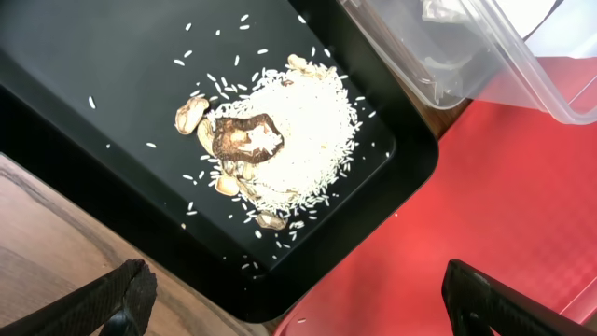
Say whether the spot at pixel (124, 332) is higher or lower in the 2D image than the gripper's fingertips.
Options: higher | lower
lower
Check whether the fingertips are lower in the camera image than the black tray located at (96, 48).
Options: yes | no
yes
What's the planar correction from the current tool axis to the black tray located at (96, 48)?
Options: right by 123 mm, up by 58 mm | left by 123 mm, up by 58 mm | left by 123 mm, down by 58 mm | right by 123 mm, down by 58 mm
left by 123 mm, up by 58 mm
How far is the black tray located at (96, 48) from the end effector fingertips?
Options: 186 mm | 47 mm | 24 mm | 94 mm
186 mm
